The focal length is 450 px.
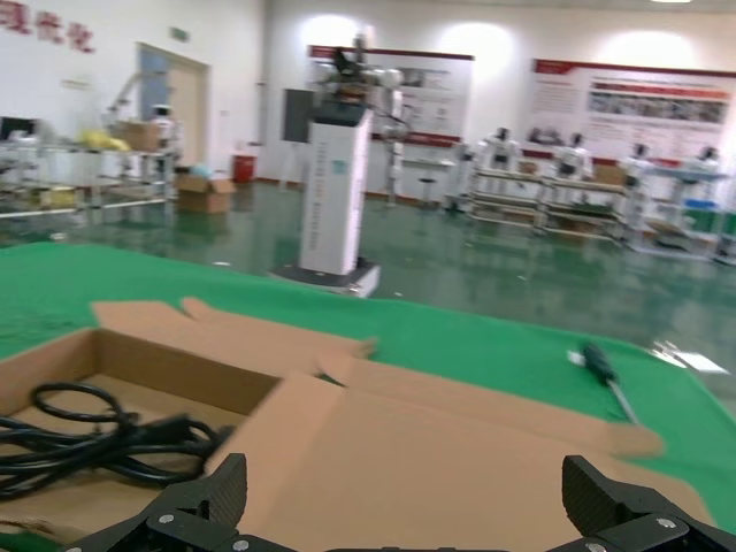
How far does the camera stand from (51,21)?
4555 mm

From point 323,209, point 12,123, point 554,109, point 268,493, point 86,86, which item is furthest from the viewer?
point 554,109

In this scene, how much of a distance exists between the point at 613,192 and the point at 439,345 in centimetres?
584.2

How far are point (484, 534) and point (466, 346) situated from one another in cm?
39.8

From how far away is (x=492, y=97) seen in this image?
6.299 meters

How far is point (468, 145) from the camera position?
6270 mm

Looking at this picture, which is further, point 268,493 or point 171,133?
point 171,133

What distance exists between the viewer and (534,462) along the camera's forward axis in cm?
34.7

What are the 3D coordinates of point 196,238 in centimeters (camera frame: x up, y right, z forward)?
(38.3, -166.9, 430.3)

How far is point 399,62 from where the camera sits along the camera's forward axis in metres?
6.462

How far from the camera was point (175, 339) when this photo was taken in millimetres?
497

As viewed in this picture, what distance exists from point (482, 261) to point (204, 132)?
4.656 meters

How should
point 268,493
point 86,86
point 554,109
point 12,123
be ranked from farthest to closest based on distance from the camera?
point 554,109 → point 86,86 → point 12,123 → point 268,493

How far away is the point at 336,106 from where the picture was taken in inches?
100.09

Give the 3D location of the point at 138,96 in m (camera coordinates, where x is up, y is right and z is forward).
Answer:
(2.285, -2.901, 5.583)

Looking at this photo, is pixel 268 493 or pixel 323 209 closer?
pixel 268 493

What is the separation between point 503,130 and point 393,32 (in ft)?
7.087

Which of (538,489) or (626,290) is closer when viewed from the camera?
(538,489)

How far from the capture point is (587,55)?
5.921 metres

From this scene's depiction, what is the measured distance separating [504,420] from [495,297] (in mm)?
3173

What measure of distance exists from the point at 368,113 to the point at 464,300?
150.5 centimetres

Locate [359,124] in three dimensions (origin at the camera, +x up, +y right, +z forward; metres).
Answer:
(0.828, -0.060, 2.421)

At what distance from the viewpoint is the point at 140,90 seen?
5.598m
